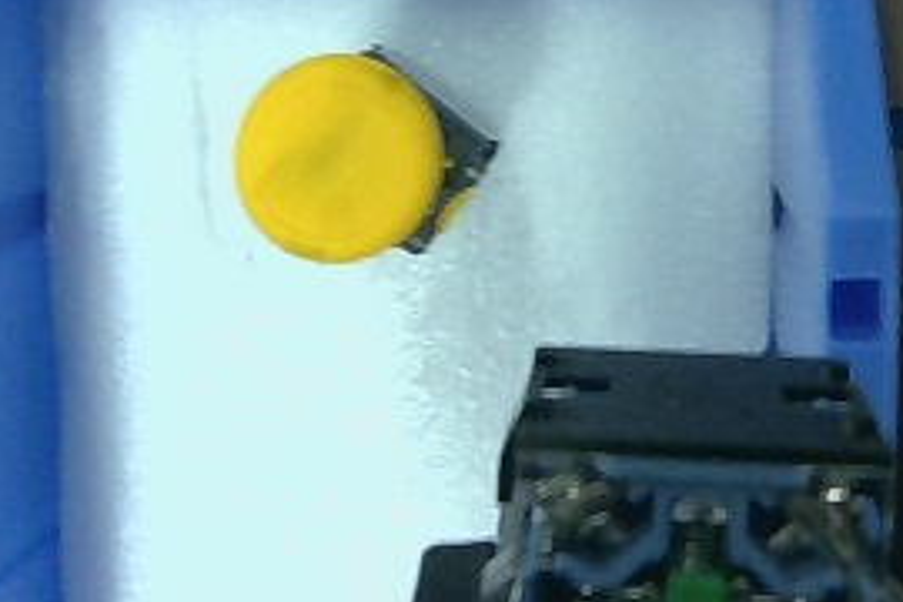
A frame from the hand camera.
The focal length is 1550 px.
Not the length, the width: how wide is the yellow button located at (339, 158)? 3.8 cm.
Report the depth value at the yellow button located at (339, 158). 27.9 cm.
